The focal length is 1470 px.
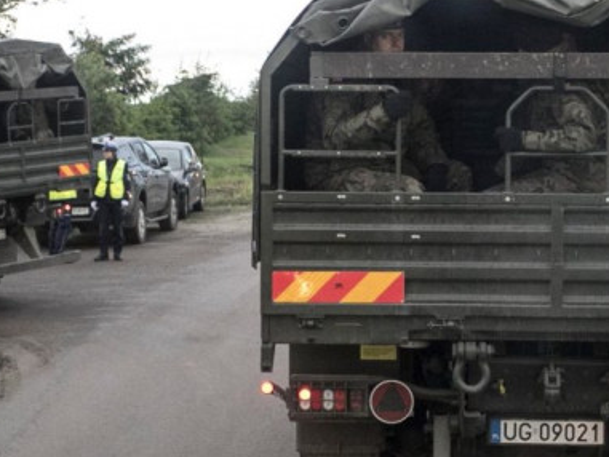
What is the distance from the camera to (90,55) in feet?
165

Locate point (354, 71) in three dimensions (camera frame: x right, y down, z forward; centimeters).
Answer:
(20, -64, 604)

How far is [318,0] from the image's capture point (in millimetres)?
6777

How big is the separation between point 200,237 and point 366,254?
1990 centimetres

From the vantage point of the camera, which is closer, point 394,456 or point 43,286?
point 394,456

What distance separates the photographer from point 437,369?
6224mm

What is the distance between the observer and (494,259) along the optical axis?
576 cm

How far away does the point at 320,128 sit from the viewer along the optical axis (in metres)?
6.47

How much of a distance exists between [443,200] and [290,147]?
1155 millimetres

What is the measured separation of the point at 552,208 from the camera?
5.74 m

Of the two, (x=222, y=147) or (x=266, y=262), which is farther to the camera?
(x=222, y=147)

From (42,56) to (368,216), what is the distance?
11523 mm

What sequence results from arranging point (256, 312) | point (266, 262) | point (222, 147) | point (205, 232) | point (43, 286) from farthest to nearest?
point (222, 147) → point (205, 232) → point (43, 286) → point (256, 312) → point (266, 262)

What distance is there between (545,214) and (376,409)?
1044 mm

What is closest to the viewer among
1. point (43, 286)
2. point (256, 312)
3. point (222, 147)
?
point (256, 312)

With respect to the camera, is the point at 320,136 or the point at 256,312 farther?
the point at 256,312

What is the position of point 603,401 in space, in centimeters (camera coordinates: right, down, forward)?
(122, 71, 606)

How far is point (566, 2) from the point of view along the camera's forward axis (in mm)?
6317

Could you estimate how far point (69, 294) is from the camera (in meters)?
17.6

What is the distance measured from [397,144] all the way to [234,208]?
2762cm

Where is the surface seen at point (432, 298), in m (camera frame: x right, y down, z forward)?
(0.50, 0.27, 5.78)

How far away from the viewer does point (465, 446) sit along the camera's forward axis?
6.32 meters

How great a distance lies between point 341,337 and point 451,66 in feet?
3.93
